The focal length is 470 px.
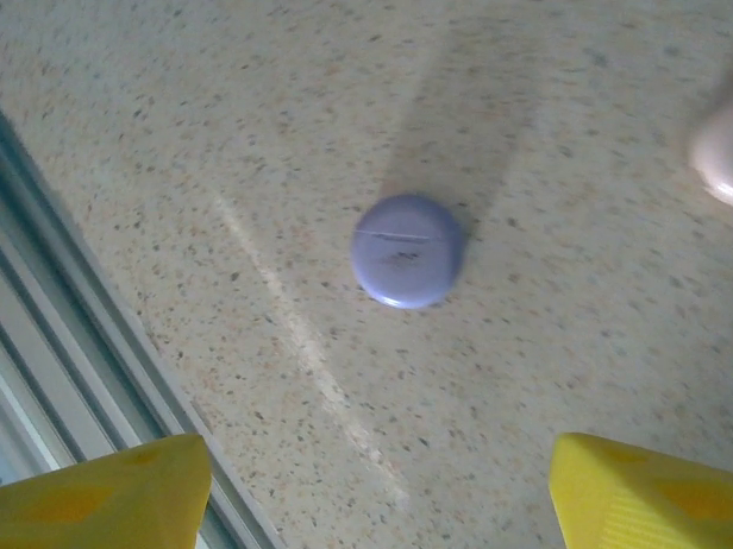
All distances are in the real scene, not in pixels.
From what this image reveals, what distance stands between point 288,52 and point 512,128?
0.11 metres

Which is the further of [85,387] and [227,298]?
[85,387]

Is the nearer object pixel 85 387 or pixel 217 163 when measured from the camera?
pixel 217 163

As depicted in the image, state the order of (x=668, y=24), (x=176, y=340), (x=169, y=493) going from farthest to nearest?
(x=176, y=340)
(x=668, y=24)
(x=169, y=493)

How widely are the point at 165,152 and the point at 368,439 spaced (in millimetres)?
179

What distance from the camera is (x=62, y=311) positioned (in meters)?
0.27

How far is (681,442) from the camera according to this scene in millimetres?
195

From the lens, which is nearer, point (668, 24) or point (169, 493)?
point (169, 493)

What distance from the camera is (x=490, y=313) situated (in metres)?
0.21

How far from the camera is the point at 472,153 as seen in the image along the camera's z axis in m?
0.21

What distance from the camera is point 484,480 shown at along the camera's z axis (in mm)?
216

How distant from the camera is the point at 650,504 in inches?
2.41

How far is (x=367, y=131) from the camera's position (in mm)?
217

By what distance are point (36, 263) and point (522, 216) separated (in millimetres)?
270

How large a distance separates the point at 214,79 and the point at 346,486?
0.704 feet

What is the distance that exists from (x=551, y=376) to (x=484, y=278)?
5.2 centimetres

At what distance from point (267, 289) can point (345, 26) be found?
130 millimetres

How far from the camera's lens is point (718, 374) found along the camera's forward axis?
19.0 centimetres

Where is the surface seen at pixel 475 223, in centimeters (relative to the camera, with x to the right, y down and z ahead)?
(4.9, -2.3, 20.8)

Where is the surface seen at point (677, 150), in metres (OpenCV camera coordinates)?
(0.127, -0.051, 0.187)

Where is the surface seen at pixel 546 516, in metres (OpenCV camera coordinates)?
(0.083, 0.112, 0.210)

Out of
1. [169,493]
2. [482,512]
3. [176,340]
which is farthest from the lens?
[176,340]

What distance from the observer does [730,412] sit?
0.622 feet
